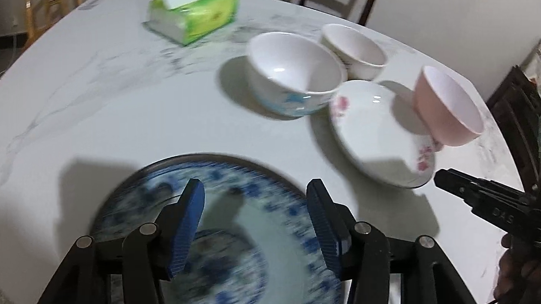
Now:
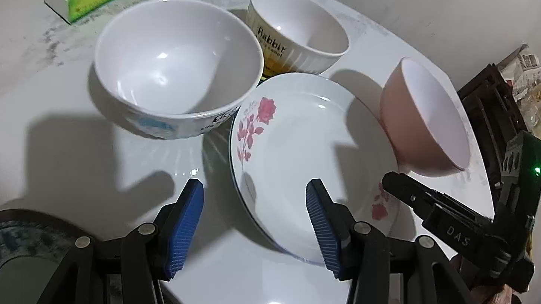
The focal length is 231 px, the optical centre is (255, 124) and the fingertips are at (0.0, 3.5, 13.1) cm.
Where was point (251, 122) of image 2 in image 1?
[335, 110]
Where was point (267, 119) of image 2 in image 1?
[344, 109]
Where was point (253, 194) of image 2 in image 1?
[350, 150]
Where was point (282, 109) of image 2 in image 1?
[352, 102]
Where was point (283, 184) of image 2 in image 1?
[362, 149]
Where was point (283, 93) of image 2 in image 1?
[351, 92]
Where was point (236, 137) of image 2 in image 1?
[332, 115]
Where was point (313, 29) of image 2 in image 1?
[362, 51]
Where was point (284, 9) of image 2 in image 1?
[342, 39]
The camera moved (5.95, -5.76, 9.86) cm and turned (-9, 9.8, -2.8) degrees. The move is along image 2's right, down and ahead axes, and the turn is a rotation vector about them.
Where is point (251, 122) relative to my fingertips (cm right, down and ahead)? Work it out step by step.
Same point in image 1: (335, 110)
Lens distortion: too large to triangulate
Estimated depth ≈ 18.1 cm
Right of the camera = (x - centre x) × depth / focal length = (251 - 255) × 18.1 / 231 = -0.3 cm
Down from the camera = (y - centre y) × depth / focal length = (122 - 124) × 18.1 / 231 = -0.2 cm
From the fingertips = (right, down, depth) - fingertips = (-0.3, -0.2, 18.1) - (0.0, 3.5, 13.1) = (-0.3, -3.7, 5.0) cm
Is that point where the fingertips would close? no
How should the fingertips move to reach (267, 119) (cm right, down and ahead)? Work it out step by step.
Same point in image 1: (344, 109)
Lens distortion: small
Corrected for the turn = (344, 109) rotated by (9, -9.8, 2.8) degrees = (304, 77)
Shift in y = 77 - 119 = -42 px
Pixels from centre = 77 - 124 = -47 px
Depth = (focal length × move down - pixels from centre × move ahead) / shift = (231 × (-5.76) - (-47) × 9.86) / (-42) = (-1330.56 - (-463.42)) / (-42) = -867.14 / (-42) = 20.6 cm
Right of the camera = (x - centre x) × depth / focal length = (267 - 255) × 20.6 / 231 = 1.1 cm
Down from the camera = (y - centre y) × depth / focal length = (119 - 124) × 20.6 / 231 = -0.4 cm
From the fingertips = (right, down, depth) - fingertips = (1.1, -0.4, 20.6) - (0.0, 3.5, 13.1) = (1.1, -3.9, 7.5) cm
Is that point where the fingertips would close? no
